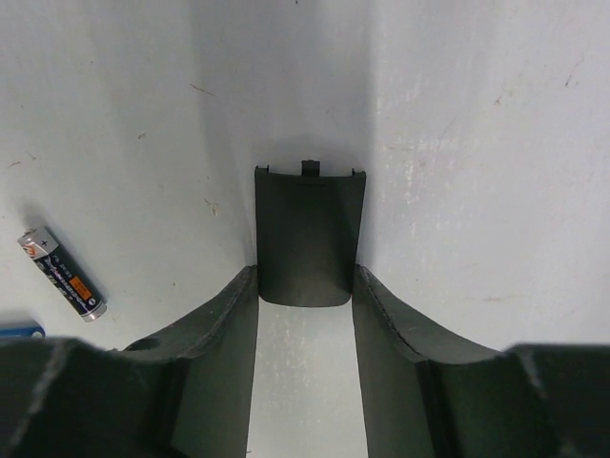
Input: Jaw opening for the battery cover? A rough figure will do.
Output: 37 mm.
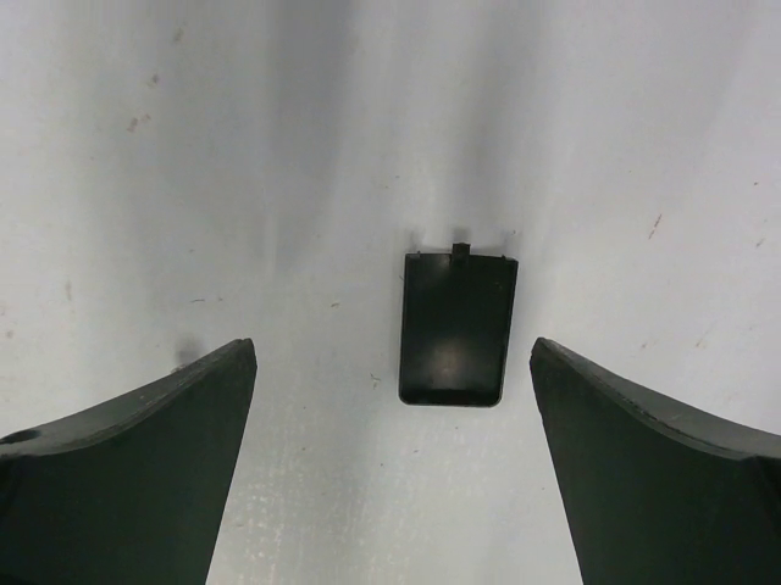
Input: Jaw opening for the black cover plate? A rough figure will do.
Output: 40 mm.
